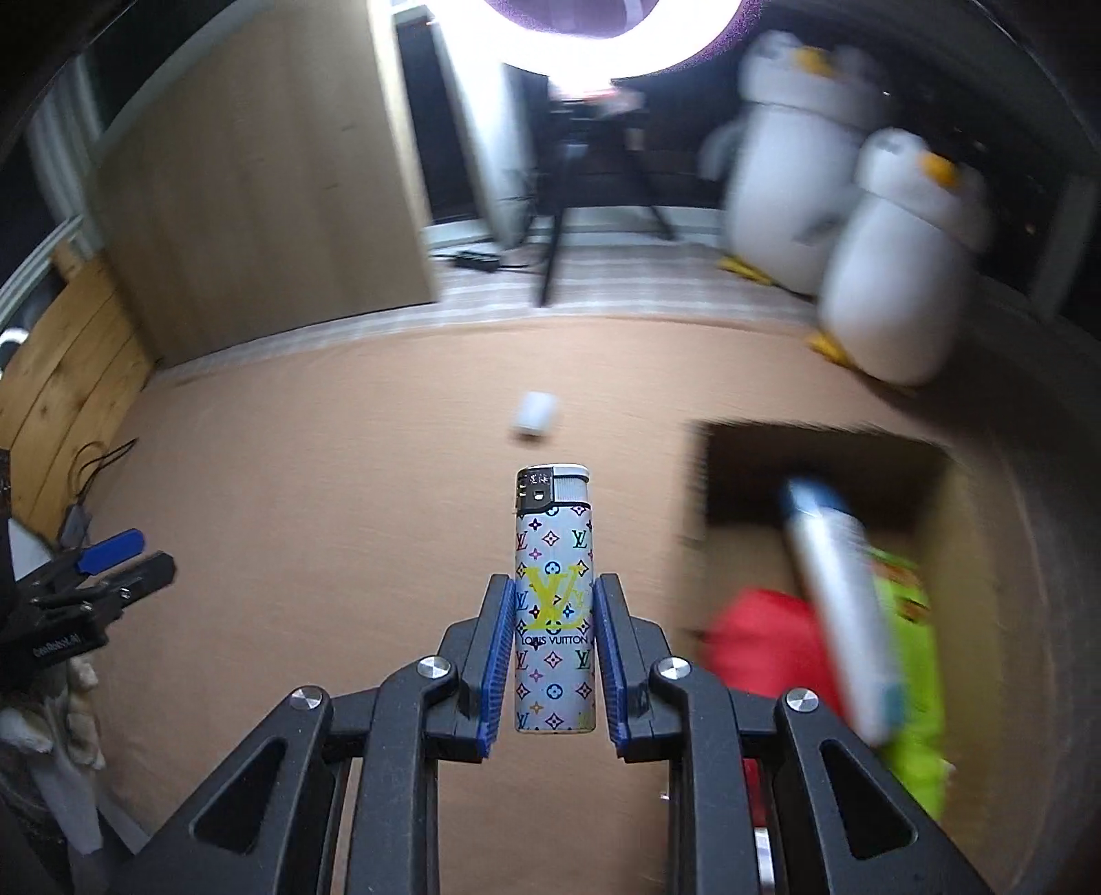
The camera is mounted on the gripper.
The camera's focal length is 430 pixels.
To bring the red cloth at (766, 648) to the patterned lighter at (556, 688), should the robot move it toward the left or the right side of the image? Left
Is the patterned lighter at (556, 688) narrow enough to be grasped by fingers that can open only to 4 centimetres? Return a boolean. True
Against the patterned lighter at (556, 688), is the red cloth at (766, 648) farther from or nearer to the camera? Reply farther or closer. Farther
